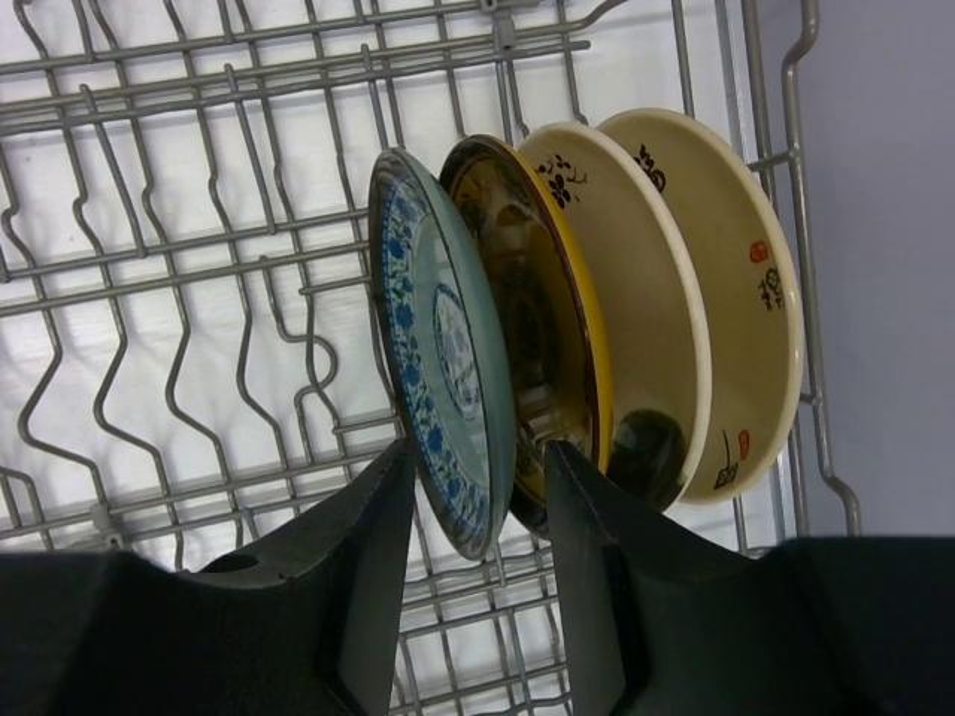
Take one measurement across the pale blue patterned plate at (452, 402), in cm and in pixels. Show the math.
Real span ≈ 12.7 cm
Edges: (399, 150), (491, 545)
Apparent span = √((491 − 399)² + (545 − 150)²) = 406 px
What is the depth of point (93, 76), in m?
0.256
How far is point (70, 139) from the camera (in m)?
0.257
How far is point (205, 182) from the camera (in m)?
0.269
